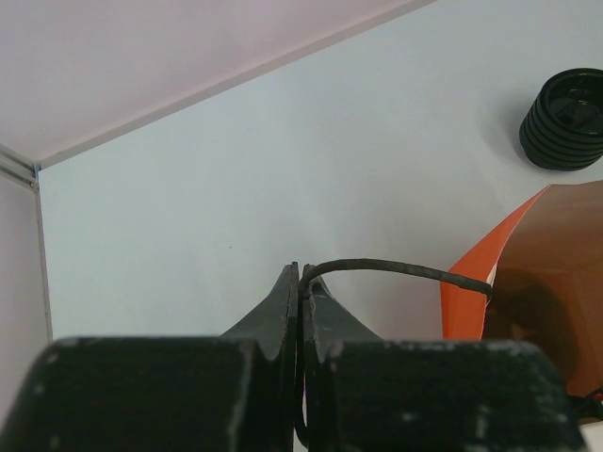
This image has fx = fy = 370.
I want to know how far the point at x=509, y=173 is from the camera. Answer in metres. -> approximately 0.433 metres
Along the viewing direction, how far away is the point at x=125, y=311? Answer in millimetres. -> approximately 456 millimetres
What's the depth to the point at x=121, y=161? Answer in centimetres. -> approximately 53.5 centimetres
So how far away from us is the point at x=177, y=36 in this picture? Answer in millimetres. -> approximately 480 millimetres
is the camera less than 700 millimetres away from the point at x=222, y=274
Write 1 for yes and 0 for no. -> 1
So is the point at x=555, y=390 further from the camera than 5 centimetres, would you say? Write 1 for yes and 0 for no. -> 0
